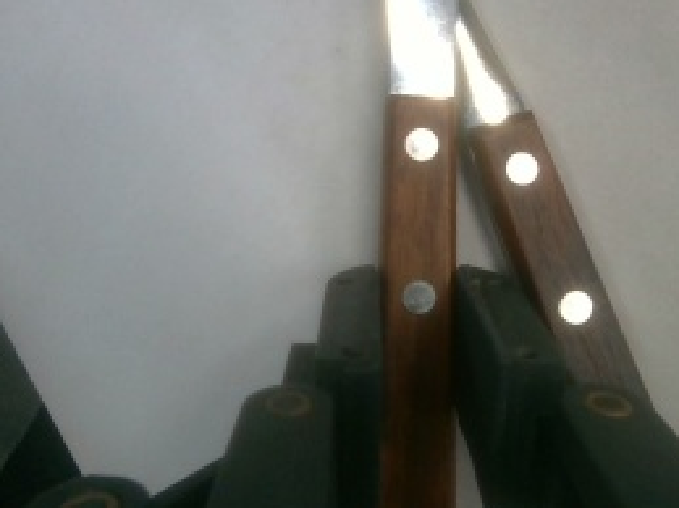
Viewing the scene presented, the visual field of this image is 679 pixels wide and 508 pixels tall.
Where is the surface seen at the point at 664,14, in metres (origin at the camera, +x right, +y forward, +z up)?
(0.065, 0.112, 0.048)

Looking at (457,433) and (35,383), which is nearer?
(457,433)

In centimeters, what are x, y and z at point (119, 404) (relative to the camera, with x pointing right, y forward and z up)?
(-4.5, 11.8, -3.1)

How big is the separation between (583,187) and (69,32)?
4.41 inches

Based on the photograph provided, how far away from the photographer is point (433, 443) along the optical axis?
8.2 centimetres

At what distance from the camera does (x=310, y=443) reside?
2.36 inches

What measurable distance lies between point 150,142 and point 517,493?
0.318ft

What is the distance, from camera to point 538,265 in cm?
8.4

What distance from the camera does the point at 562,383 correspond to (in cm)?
6.7

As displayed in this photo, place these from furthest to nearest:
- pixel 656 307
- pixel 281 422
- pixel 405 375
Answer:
pixel 656 307
pixel 405 375
pixel 281 422

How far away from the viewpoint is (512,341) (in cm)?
7.1

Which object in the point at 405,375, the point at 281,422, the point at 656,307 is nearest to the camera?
the point at 281,422

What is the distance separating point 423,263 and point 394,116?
0.076 feet

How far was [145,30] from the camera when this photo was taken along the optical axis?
0.407ft

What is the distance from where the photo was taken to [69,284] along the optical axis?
121 mm

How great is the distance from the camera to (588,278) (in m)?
0.084

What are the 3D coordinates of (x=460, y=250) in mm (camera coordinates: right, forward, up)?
(24, 113, 1)

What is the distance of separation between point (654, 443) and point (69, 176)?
0.383 ft

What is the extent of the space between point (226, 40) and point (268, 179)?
0.102 feet

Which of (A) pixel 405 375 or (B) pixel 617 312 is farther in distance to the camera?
(B) pixel 617 312

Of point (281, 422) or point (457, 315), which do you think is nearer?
point (281, 422)

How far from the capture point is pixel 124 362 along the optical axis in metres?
0.118

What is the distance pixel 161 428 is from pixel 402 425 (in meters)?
0.057
